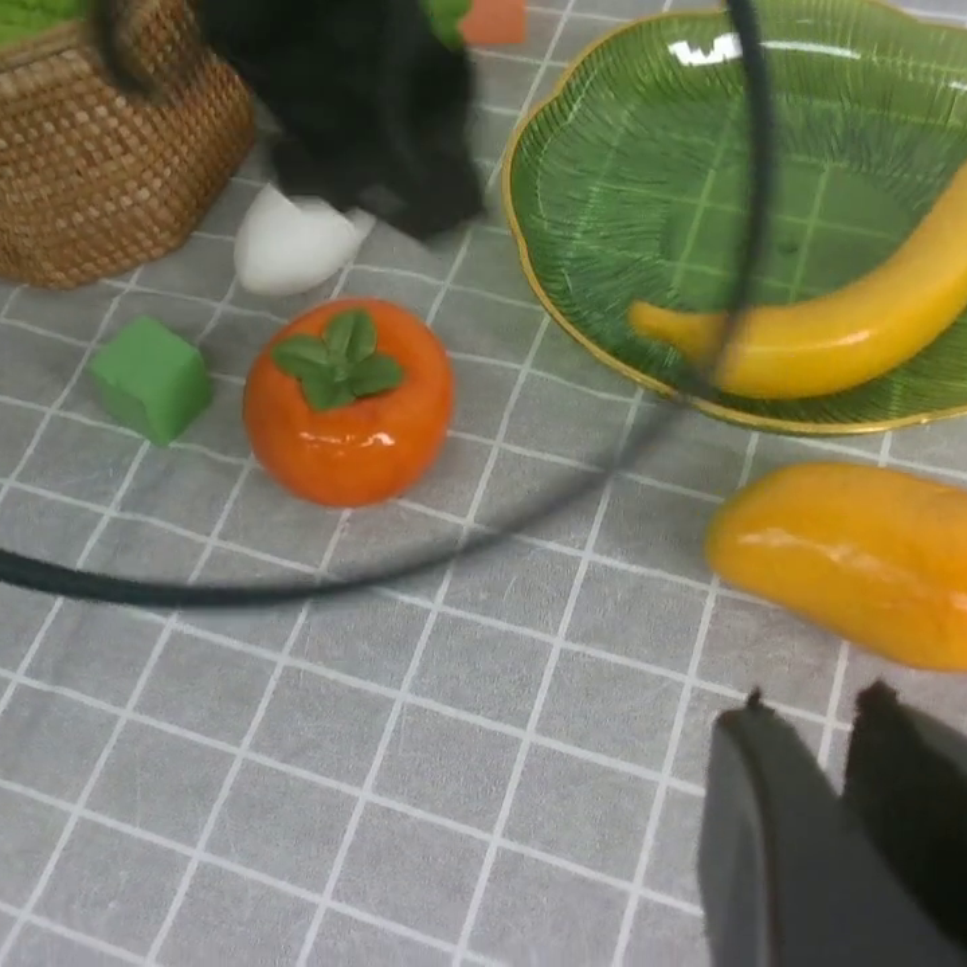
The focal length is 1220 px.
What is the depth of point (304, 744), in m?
0.447
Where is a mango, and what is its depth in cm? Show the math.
Location: (903, 564)
Edges: (867, 650), (937, 483)
Size in pixels = √((937 − 867)² + (650 − 483)²) = 181 px
Real size ≈ 6.1 cm
Depth = focal length × real size ÷ size in pixels = 1220 × 6.1 ÷ 181 = 41.1 cm
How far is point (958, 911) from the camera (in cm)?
8.6
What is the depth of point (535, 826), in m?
0.421
